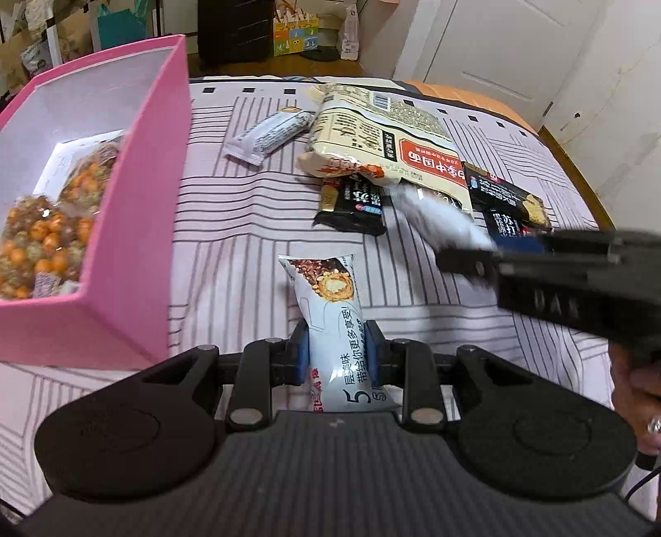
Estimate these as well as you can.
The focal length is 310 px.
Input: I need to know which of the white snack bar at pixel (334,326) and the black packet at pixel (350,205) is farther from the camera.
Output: The black packet
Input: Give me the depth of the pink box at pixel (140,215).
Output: 144 millimeters
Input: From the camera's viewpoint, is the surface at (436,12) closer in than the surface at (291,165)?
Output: No
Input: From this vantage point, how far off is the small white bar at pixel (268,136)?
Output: 259 millimeters
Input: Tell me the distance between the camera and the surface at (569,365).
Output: 206 millimeters
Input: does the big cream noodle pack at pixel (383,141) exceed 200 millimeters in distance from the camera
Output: Yes
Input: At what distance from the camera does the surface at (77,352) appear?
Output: 118 millimeters
